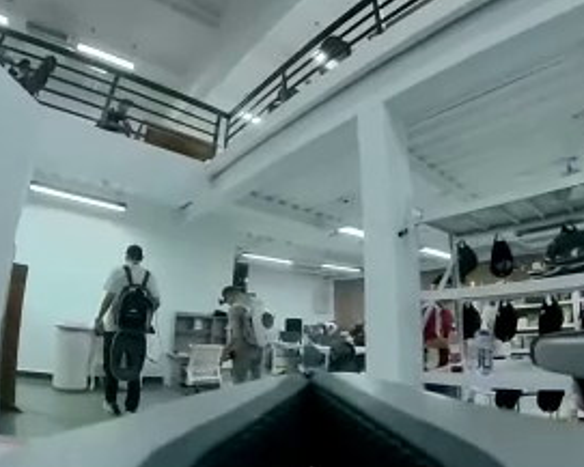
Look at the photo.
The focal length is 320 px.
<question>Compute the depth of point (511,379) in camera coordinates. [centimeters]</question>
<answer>119.4cm</answer>
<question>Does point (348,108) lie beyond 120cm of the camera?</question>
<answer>yes</answer>
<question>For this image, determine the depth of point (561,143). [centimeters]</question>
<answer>252.8cm</answer>
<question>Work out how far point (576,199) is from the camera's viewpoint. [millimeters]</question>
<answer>1363mm</answer>
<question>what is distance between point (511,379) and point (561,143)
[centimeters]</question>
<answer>259.4cm</answer>
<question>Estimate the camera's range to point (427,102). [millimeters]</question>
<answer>1955mm</answer>
